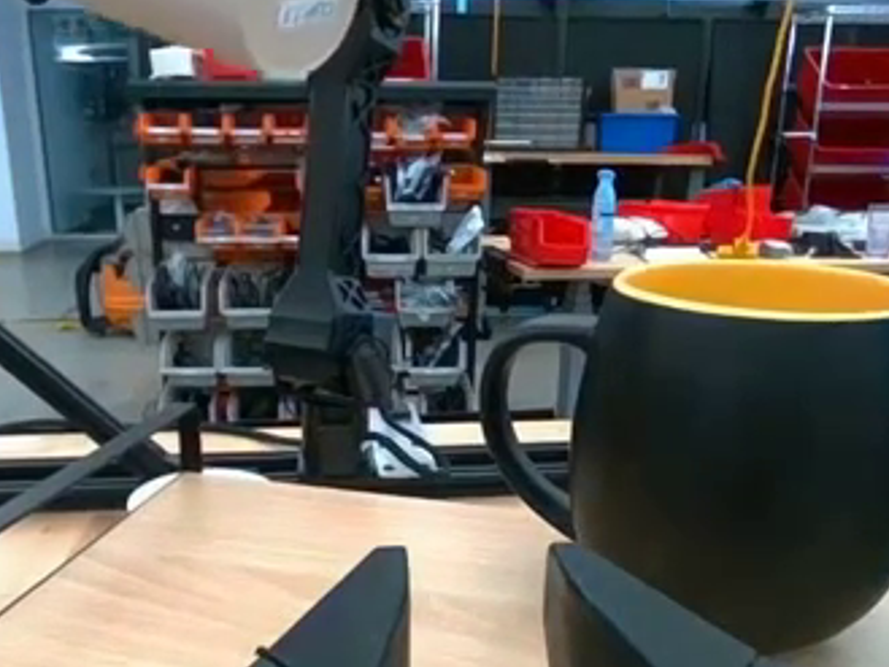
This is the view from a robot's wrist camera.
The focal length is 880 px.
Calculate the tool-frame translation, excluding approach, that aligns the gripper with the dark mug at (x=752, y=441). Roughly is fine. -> Right: 81 millimeters / down: 26 millimeters.
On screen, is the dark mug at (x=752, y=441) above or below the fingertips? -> Above.
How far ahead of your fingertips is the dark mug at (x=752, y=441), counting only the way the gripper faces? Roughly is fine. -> 112 millimeters.
